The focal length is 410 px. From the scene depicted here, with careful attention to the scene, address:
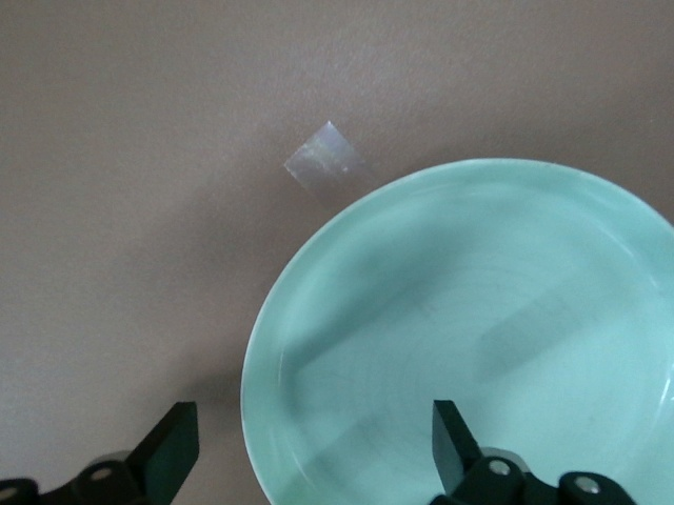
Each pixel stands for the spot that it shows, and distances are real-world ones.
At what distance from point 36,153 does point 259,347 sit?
0.109 m

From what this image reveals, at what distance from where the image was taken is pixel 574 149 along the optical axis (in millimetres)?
149

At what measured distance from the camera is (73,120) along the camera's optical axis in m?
0.146

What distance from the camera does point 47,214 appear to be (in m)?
0.153

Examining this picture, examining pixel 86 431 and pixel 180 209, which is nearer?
pixel 180 209

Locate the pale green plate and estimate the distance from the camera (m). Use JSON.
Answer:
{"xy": [473, 346], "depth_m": 0.156}

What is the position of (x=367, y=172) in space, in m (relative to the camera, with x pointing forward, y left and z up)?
(0.150, -0.010, 0.031)

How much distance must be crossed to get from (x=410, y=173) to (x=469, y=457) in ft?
0.312

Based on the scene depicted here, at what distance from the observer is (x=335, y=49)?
0.141 meters

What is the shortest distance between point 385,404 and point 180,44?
0.152m

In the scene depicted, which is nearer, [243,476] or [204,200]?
[204,200]

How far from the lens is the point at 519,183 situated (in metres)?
0.140

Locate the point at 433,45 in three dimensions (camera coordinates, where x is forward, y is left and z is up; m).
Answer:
(0.141, -0.032, 0.074)

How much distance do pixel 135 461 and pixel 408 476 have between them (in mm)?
104

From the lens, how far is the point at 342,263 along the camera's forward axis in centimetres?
14.9

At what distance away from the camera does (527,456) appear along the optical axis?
16.3cm

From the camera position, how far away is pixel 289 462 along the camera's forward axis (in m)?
0.158
